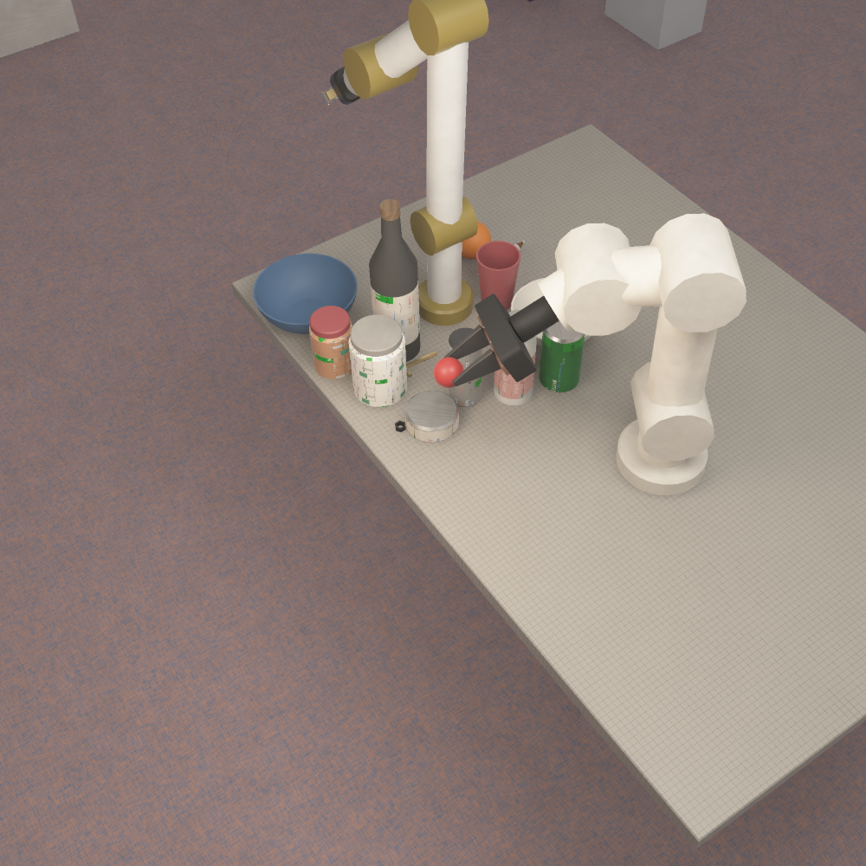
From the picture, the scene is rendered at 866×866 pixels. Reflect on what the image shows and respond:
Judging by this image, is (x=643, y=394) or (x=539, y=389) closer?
(x=643, y=394)

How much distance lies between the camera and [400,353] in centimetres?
177.1

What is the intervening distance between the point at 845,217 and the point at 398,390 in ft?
6.174

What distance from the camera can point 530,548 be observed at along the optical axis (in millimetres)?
1664

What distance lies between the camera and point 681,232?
1446 mm

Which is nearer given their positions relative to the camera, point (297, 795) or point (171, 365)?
point (297, 795)

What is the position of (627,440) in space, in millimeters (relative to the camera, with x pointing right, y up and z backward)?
(297, -11, -1747)

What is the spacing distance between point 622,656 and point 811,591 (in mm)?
295

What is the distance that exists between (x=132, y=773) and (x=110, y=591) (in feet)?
1.378

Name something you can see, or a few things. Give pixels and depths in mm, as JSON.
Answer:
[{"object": "can", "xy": [431, 416], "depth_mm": 1784}, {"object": "cup", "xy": [498, 270], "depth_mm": 1889}]

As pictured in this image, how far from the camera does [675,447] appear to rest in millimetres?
1648

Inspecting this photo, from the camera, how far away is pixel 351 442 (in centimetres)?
268.6

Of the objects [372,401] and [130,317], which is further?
[130,317]

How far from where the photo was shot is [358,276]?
2044mm

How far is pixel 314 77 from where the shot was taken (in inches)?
144.01

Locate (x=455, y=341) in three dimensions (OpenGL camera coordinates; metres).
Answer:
(0.035, 0.140, -1.749)

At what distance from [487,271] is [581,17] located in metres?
2.304

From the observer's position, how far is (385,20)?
3870 mm
